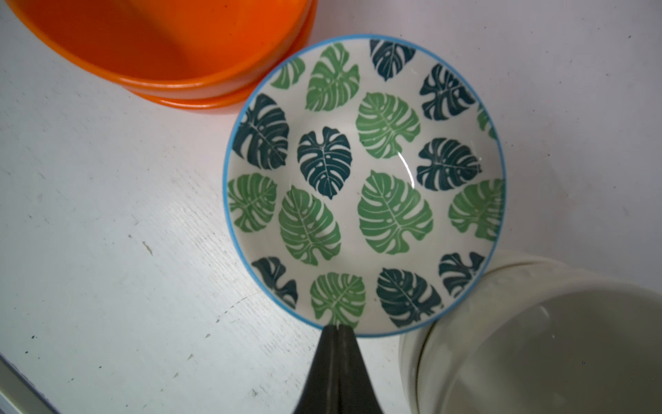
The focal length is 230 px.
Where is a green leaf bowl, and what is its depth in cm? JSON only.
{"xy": [364, 173], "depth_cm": 14.4}
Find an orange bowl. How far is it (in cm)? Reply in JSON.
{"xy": [180, 49], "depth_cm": 12.7}
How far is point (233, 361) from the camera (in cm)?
16.5
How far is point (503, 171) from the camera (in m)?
0.104
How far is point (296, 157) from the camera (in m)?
0.135
